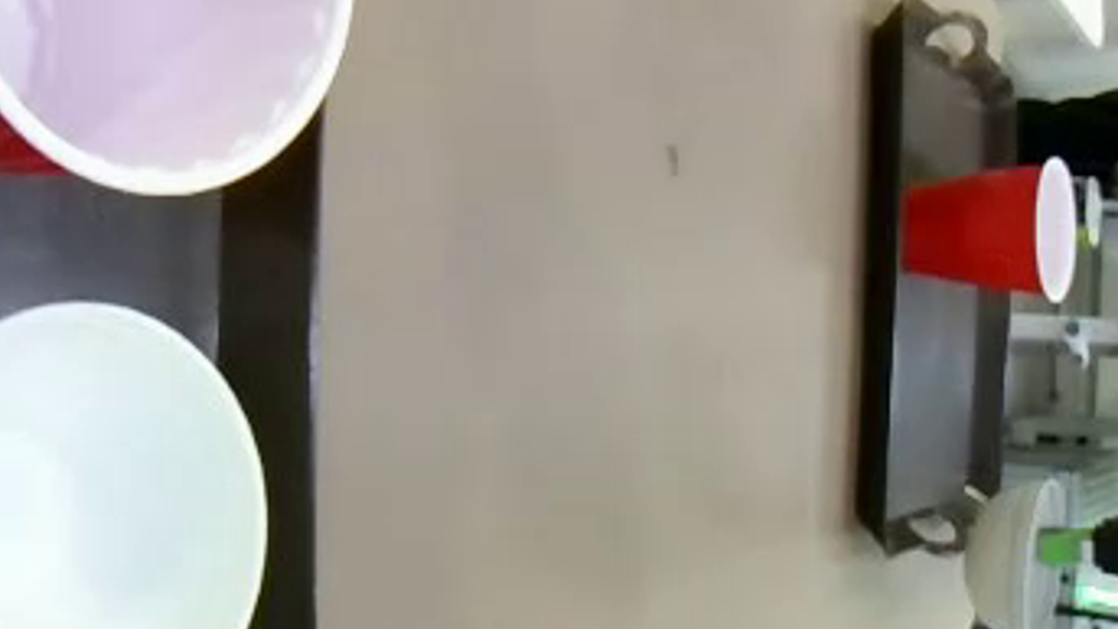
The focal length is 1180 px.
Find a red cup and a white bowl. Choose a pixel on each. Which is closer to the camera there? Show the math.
Red cup: pixel (995, 233), depth ≈ 78.5 cm
White bowl: pixel (60, 503), depth ≈ 29.4 cm
Comparison: 29.4 < 78.5
Answer: white bowl
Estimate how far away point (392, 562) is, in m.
0.42
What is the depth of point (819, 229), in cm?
71.1
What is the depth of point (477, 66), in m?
0.43
